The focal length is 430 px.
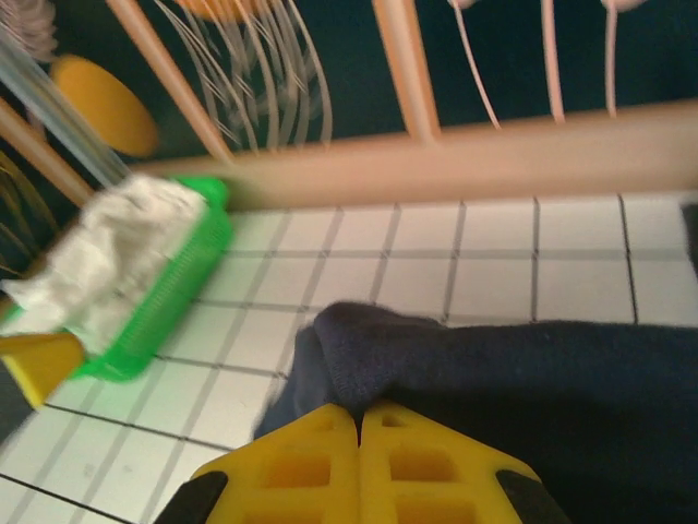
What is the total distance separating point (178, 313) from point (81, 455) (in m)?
0.224

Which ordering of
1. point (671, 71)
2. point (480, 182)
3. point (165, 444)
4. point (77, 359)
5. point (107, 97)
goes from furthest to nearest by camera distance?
1. point (107, 97)
2. point (480, 182)
3. point (165, 444)
4. point (671, 71)
5. point (77, 359)

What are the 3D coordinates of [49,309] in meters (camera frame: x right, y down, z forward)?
(-0.451, 0.065, 0.643)

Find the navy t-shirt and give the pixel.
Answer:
[458,360]

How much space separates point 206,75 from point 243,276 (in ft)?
0.986

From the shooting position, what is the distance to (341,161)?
2.151 ft

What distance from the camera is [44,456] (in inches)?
23.25

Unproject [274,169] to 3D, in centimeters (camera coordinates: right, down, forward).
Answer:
(-12.3, -16.0, 71.1)

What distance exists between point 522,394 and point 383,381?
29 mm

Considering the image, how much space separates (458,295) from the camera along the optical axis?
538mm

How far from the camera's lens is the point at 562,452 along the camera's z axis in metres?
0.093

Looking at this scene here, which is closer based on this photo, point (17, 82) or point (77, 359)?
point (77, 359)

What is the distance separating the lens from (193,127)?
69.3cm

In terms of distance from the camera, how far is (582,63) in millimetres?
459

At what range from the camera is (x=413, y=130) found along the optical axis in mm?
583

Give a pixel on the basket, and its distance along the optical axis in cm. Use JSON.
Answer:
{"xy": [164, 306], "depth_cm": 62.2}

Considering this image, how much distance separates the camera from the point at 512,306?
0.504 metres

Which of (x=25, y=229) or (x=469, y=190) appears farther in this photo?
(x=25, y=229)

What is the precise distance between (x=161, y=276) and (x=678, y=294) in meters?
0.628
